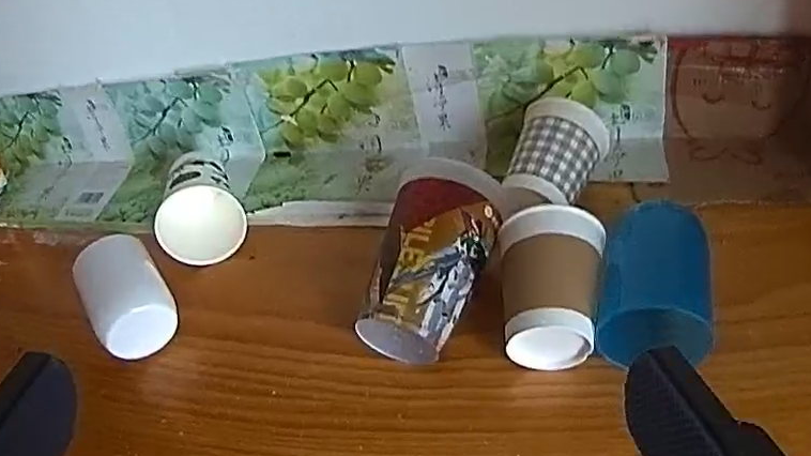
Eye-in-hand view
the paper cup at (x=554, y=245) actual length: 102 millimetres
the paper cup at (x=554, y=245) camera range: 383 millimetres
